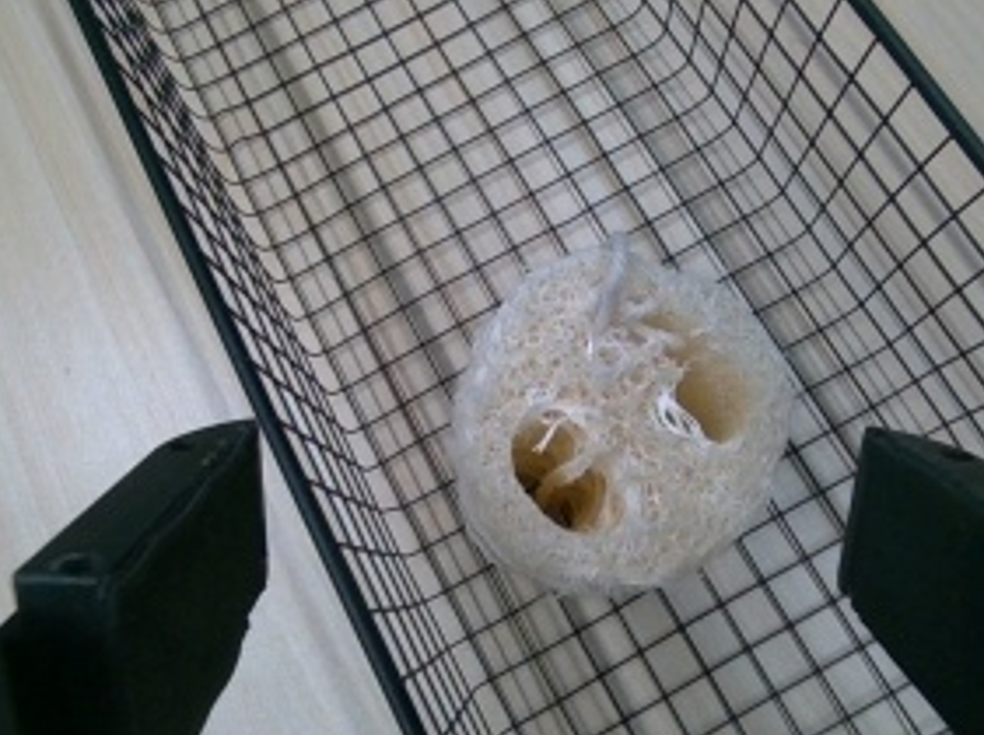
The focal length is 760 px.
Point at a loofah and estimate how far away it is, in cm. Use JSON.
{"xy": [625, 393], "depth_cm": 13.7}
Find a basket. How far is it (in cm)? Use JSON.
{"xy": [404, 138], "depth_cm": 24.4}
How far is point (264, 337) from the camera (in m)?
0.220
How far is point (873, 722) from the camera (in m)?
0.196
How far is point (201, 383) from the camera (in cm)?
23.1
